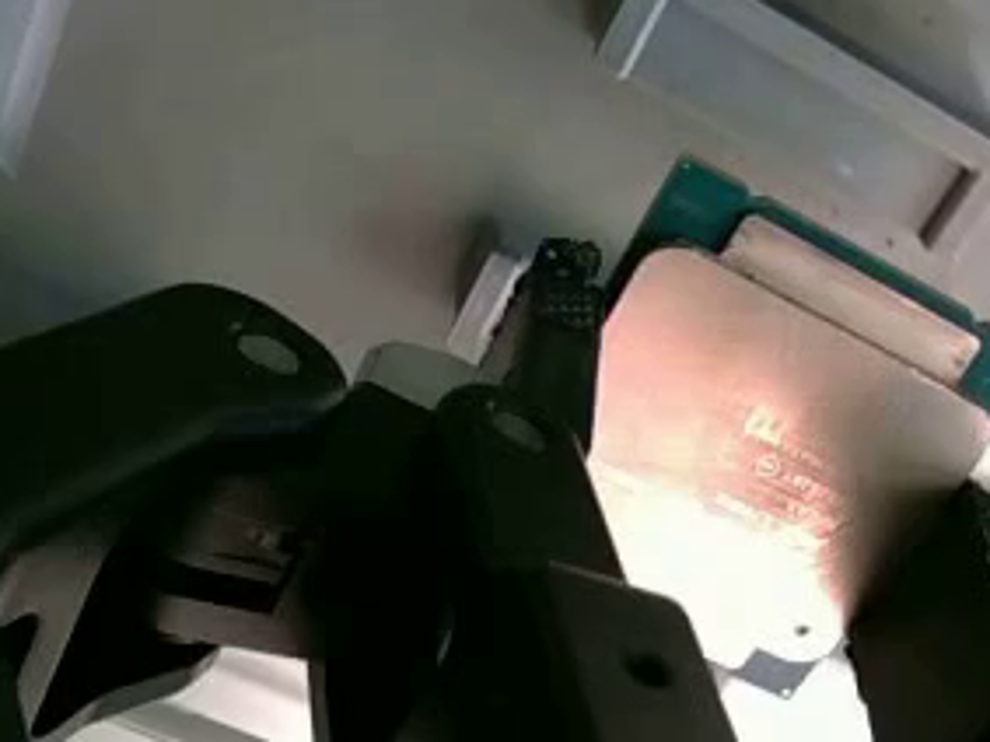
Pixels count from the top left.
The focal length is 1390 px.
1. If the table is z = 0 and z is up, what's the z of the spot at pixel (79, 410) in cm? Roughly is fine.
12
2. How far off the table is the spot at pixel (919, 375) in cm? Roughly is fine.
8
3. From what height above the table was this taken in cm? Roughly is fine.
20
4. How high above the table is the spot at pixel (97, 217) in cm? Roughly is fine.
0
